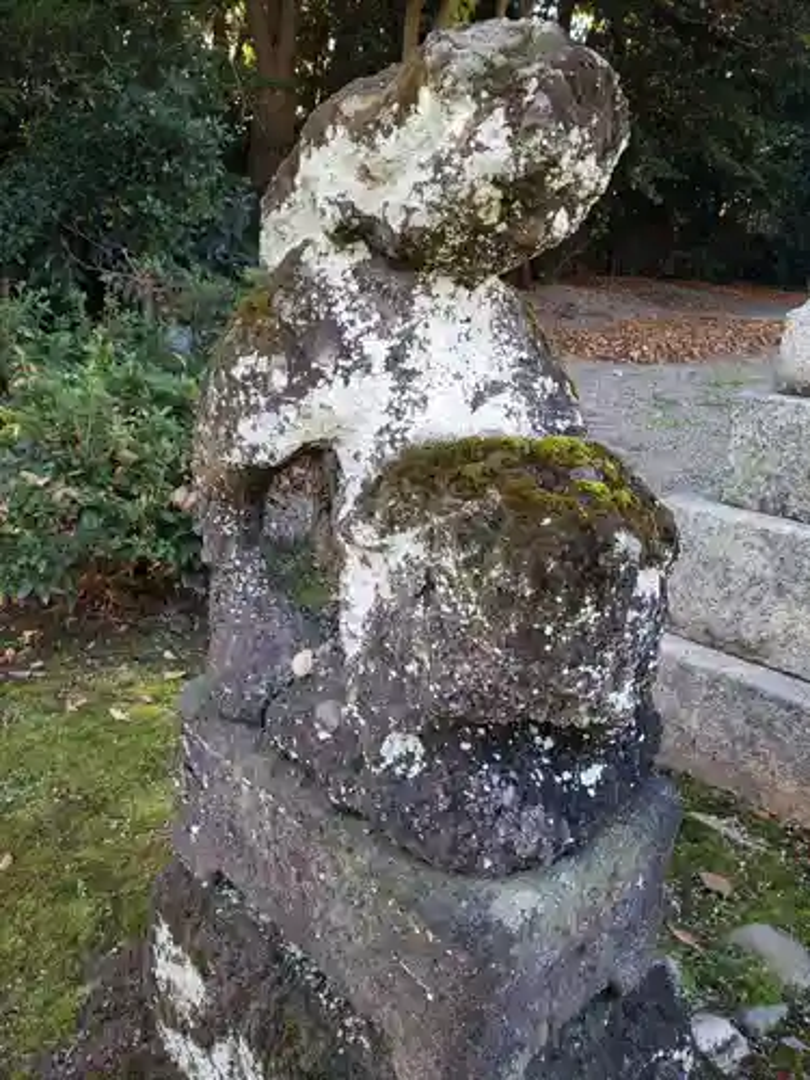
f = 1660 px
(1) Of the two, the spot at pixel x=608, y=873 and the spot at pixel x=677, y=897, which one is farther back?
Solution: That's the spot at pixel x=677, y=897.
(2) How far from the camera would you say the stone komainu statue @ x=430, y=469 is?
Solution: 1.40 m.
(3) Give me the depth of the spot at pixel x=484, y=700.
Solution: Roughly 1.39 m.
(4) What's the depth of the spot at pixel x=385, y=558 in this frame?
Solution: That's 1.42 m.
